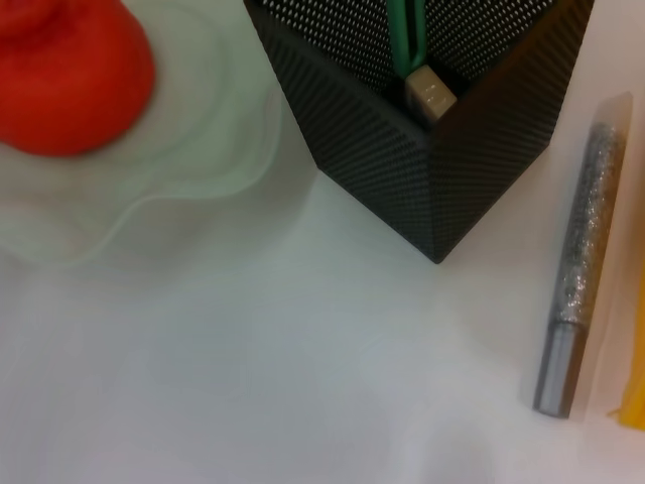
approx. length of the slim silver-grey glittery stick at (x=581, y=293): 5.3 inches
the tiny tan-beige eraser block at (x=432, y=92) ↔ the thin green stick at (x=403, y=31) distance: 1.2 inches
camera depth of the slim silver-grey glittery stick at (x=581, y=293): 9.0 inches
